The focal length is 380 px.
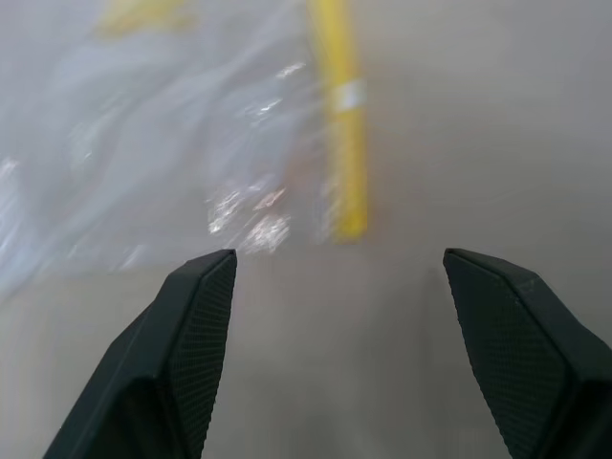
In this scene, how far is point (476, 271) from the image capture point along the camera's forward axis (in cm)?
8.4

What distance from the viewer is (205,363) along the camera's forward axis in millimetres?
72

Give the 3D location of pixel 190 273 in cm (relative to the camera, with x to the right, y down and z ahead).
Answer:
(-2.4, 0.9, 7.8)

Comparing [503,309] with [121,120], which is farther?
[121,120]

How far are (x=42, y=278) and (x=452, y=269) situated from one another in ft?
0.44

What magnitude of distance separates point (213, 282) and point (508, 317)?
0.194ft

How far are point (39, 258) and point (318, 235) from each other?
0.10m

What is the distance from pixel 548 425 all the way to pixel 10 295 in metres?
0.16

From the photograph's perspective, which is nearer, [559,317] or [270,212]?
[559,317]

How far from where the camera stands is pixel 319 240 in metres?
0.11

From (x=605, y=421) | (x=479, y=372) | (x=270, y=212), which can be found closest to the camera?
(x=605, y=421)

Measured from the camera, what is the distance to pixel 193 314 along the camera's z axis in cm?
6.7

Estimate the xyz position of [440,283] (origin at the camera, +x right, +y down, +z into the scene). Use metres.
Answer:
(0.036, 0.014, 0.100)

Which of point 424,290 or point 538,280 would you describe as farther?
point 424,290

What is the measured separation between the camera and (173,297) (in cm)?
6.9

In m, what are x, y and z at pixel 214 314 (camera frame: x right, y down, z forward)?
(-0.019, 0.018, 0.080)

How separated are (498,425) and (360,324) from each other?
39 millimetres

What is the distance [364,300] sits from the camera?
10.3 centimetres

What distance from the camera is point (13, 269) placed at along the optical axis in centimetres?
13.5

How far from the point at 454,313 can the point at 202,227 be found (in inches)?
3.14

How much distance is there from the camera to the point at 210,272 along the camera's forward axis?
7.9cm

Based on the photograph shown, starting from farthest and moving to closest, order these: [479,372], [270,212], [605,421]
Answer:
[270,212] → [479,372] → [605,421]

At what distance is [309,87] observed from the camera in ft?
0.41
